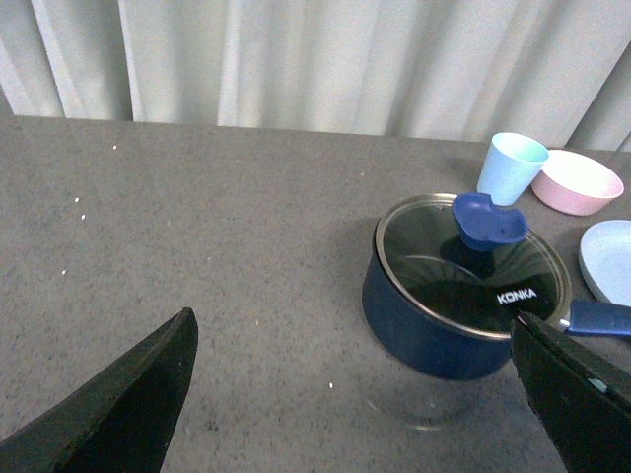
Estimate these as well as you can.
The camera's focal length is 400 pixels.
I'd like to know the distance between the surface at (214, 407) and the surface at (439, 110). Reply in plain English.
Approximately 22.4 inches.
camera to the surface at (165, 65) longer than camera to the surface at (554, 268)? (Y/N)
Y
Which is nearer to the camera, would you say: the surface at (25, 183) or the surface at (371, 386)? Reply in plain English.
The surface at (371, 386) is closest.
